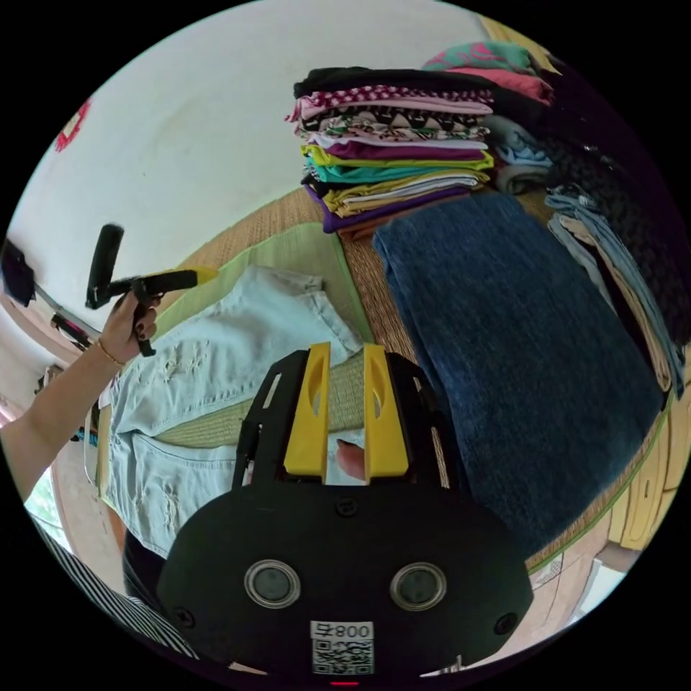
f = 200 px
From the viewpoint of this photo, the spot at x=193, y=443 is 0.27 m away.
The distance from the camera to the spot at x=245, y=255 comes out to 0.46 m.
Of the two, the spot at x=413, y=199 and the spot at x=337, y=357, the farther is the spot at x=413, y=199.
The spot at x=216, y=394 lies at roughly 0.29 m from the camera.
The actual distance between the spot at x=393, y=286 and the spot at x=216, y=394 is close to 0.32 m.
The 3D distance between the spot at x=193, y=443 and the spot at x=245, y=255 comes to 0.45 m.
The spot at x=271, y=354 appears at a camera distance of 0.29 m.
